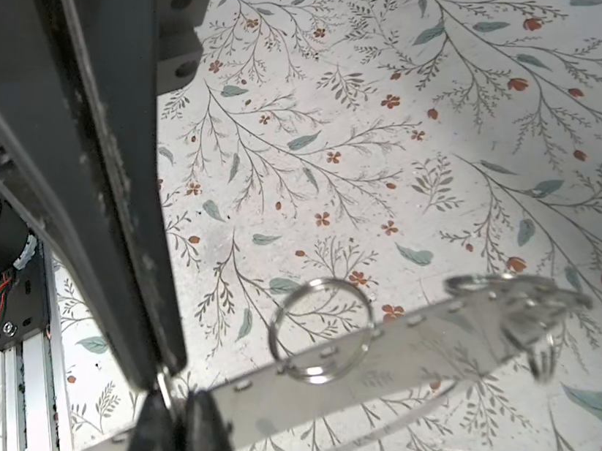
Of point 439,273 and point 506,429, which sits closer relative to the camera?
point 506,429

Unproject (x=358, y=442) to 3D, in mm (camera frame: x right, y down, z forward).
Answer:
(31, 129, 366)

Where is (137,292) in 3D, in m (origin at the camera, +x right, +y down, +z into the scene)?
(-0.031, 0.012, 0.090)

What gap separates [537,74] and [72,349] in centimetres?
48.0

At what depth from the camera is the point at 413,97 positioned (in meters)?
0.501

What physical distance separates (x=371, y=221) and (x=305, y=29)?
25.0 centimetres

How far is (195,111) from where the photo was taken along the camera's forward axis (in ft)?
1.787

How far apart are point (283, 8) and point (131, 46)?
1.834ft

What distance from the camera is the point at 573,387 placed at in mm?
378

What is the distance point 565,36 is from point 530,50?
31 millimetres

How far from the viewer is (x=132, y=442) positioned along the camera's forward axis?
7.9 centimetres

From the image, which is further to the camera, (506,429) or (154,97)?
(506,429)

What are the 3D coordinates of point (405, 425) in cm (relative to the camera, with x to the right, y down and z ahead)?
(6.1, 11.8, 37.5)

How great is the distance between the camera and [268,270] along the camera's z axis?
1.448 ft

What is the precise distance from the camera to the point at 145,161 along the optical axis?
0.289ft

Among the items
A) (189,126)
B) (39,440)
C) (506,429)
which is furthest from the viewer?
(189,126)

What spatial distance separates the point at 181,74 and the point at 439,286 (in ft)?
1.021

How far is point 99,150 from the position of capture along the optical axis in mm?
88

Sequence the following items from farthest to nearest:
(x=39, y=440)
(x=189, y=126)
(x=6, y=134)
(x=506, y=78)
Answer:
(x=189, y=126)
(x=506, y=78)
(x=39, y=440)
(x=6, y=134)

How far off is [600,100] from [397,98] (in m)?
0.155

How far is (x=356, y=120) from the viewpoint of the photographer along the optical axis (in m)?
0.501

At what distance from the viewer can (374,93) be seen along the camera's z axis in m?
0.510

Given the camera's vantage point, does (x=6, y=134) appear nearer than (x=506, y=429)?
Yes
